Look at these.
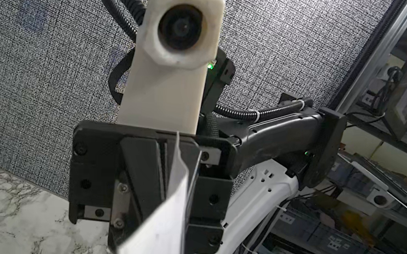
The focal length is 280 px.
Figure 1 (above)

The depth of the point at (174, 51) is 140 millimeters.
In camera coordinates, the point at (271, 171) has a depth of 466 millimeters.
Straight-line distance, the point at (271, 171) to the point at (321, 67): 366 millimeters.
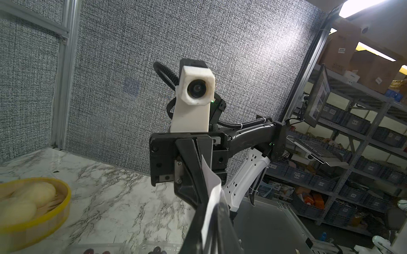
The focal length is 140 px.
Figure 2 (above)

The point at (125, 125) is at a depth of 678 millimeters.
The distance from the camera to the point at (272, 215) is 739 millimeters.
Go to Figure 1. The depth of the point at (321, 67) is 735 millimeters.
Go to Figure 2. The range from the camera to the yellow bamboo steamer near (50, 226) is 337 millimeters.
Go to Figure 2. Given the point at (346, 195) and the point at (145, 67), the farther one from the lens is the point at (346, 195).
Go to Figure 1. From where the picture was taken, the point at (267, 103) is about 728 millimeters away.
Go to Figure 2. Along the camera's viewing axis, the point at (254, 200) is 771 millimeters out.
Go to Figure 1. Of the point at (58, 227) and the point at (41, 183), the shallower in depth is the point at (58, 227).
